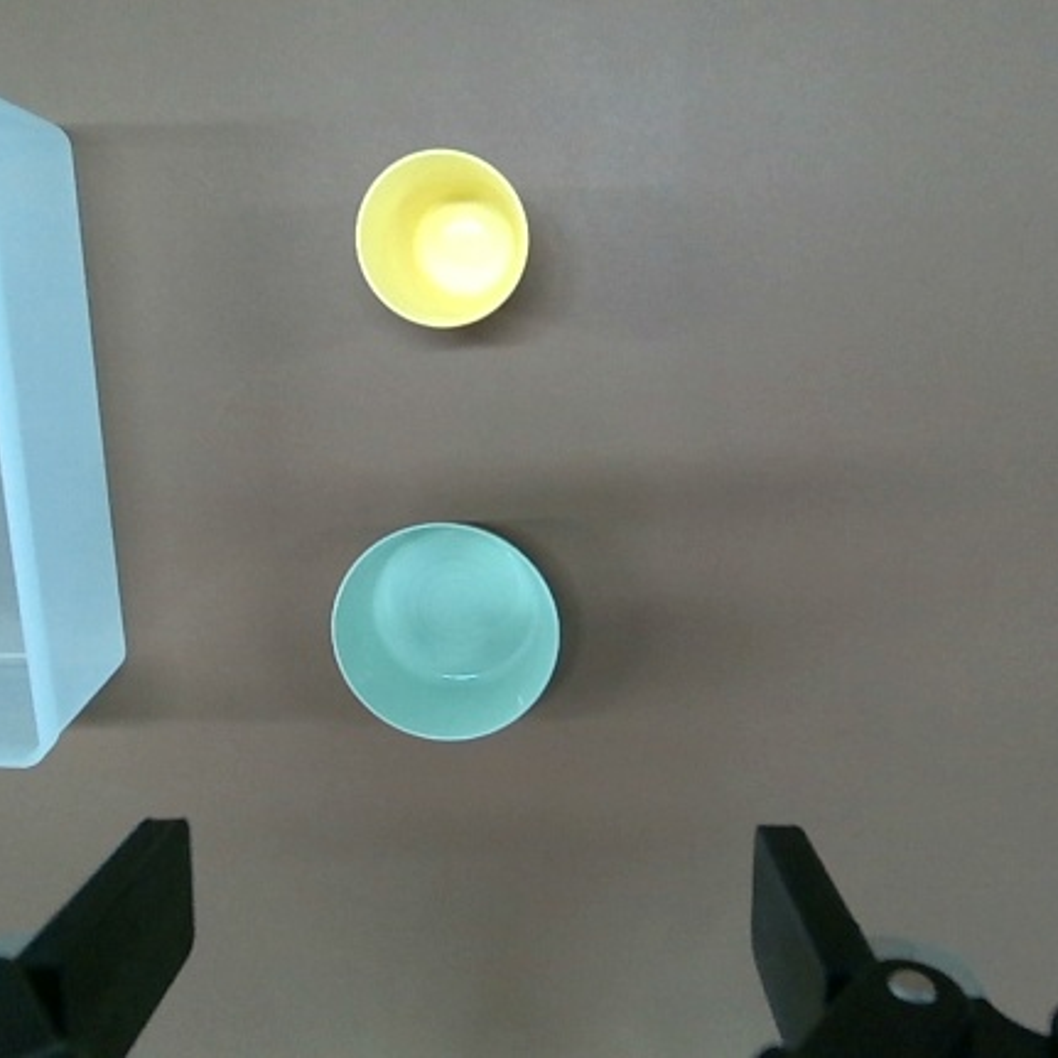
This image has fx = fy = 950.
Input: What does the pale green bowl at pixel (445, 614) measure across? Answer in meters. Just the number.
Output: 0.123
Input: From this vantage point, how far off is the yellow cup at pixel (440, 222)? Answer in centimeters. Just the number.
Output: 49.8
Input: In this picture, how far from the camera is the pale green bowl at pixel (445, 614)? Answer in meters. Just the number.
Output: 0.544
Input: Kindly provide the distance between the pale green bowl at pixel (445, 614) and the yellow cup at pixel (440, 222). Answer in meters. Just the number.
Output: 0.217
